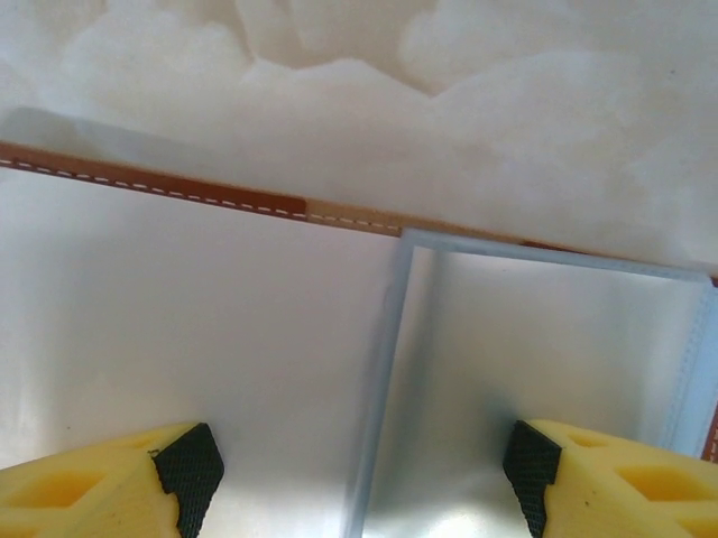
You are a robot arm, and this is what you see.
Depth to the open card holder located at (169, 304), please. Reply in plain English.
Somewhere near 88 millimeters.
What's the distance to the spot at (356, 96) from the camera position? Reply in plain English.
About 84 millimeters.
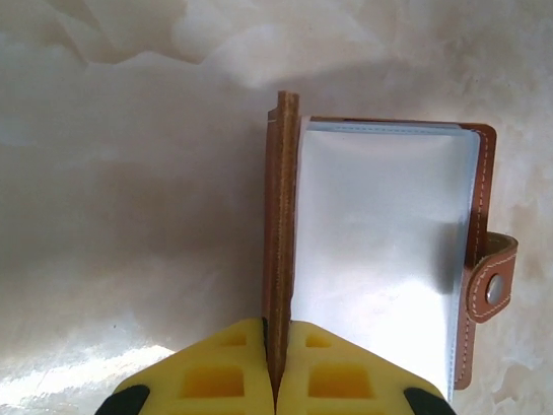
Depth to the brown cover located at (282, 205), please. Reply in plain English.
Somewhere near 68 millimeters.
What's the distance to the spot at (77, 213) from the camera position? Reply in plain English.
About 118 millimeters.
